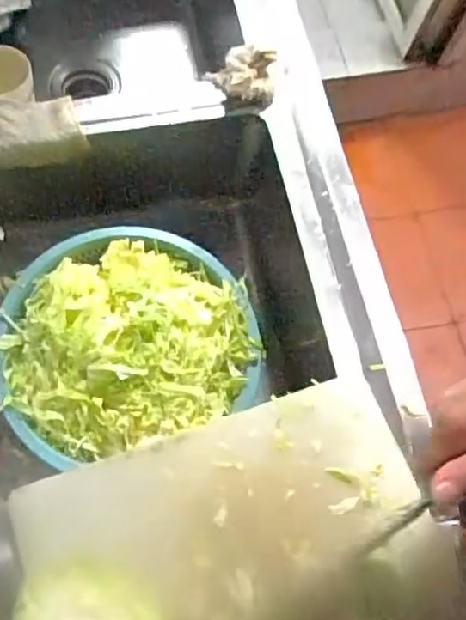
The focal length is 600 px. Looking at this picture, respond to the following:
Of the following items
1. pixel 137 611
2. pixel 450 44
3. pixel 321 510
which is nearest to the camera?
pixel 137 611

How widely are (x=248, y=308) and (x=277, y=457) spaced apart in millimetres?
210

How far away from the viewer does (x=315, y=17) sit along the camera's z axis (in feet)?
4.53

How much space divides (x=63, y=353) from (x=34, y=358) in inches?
1.59

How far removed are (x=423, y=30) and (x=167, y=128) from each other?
34.98 inches

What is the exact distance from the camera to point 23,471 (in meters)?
0.69

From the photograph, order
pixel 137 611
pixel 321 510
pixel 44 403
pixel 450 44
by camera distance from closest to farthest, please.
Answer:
pixel 137 611 → pixel 321 510 → pixel 44 403 → pixel 450 44

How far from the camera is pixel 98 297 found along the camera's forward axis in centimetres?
66.8

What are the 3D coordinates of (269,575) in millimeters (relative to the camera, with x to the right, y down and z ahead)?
(28, 224, 503)

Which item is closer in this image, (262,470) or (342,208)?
(262,470)

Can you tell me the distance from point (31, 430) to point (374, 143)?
1.27m

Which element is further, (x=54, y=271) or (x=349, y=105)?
(x=349, y=105)

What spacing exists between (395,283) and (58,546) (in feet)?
4.15

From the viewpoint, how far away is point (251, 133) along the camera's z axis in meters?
0.71

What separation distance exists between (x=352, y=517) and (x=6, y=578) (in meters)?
0.32

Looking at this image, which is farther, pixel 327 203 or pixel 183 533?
pixel 327 203

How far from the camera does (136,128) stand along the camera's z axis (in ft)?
2.20

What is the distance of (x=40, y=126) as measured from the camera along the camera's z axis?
64.0cm

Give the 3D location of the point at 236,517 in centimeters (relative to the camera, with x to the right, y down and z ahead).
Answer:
(0.0, 18.1, 51.7)

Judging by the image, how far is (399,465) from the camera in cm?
54.4

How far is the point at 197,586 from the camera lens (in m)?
0.49

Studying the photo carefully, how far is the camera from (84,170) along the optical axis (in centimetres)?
69.7

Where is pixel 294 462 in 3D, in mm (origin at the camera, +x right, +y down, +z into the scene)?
(52, 136, 540)
